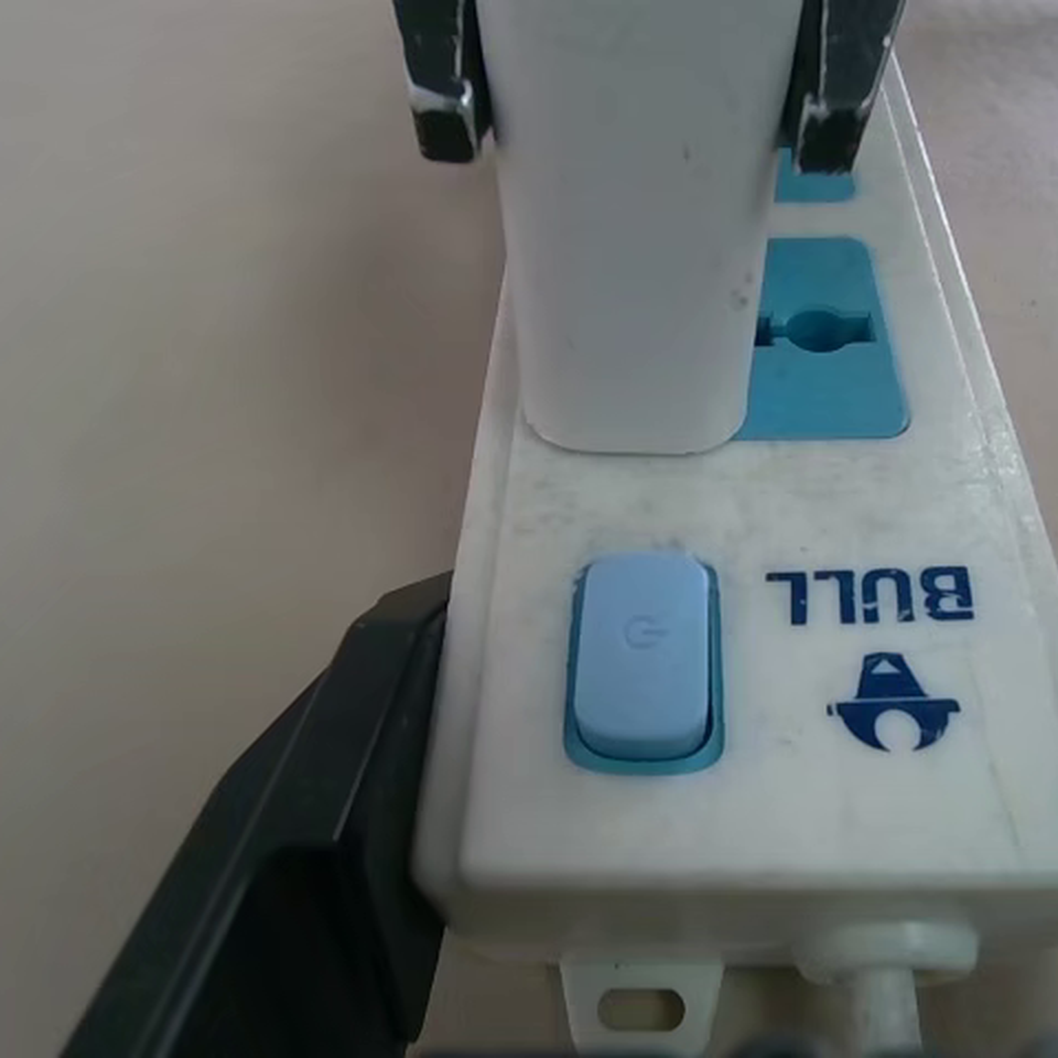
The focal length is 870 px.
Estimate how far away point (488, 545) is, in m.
0.085
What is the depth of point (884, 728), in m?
0.073
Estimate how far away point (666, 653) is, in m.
0.074
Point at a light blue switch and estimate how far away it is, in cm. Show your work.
Location: (642, 629)
Endpoints: (640, 554), (640, 759)
Apparent span = 759 - 554 = 205 px
True span ≈ 1.9 cm
Distance from the camera = focal length * true span / apparent span = 870 * 1.9 / 205 = 8.1 cm
